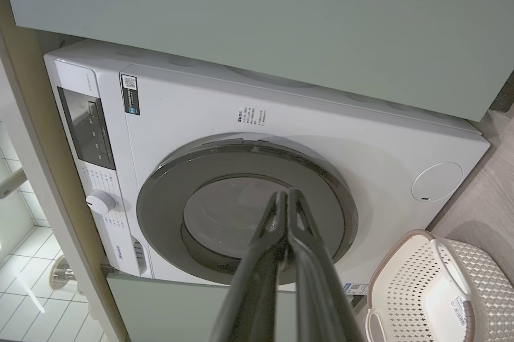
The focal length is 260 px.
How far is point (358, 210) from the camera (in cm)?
59.5
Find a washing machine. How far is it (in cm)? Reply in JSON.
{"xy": [200, 135], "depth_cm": 46.6}
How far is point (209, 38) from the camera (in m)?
0.38
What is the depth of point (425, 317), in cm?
61.7
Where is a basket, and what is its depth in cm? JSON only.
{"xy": [444, 301], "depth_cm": 58.7}
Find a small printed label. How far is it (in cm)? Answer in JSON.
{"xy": [251, 117], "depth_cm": 44.5}
